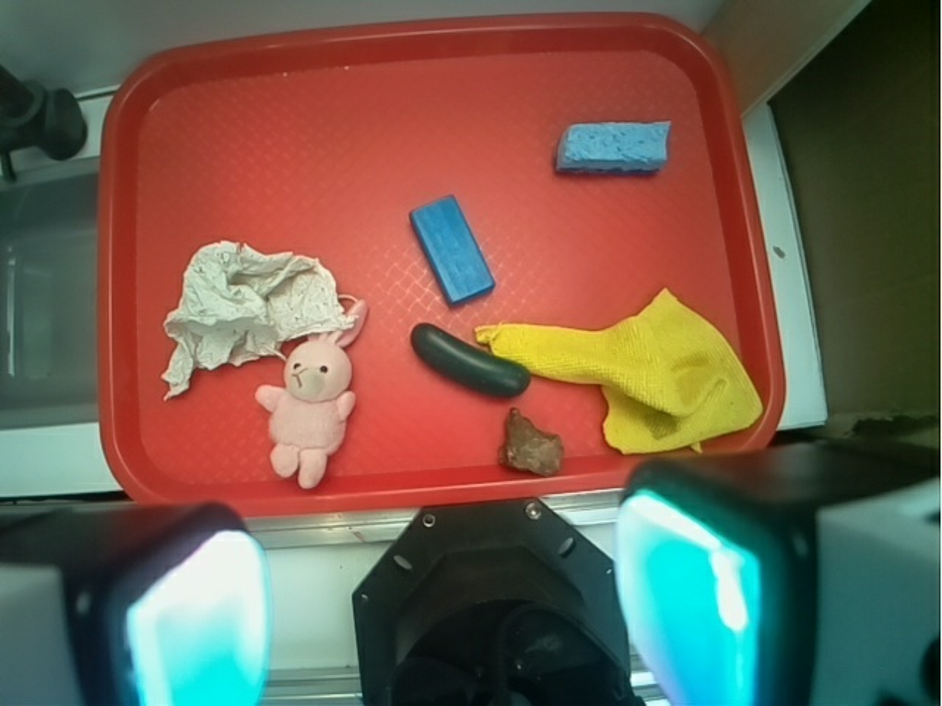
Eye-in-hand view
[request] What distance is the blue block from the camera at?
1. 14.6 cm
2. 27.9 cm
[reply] 2
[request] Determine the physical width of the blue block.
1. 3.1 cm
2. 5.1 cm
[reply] 1
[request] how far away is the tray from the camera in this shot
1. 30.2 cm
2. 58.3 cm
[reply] 1
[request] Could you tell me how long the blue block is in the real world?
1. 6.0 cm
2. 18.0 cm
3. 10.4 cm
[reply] 1
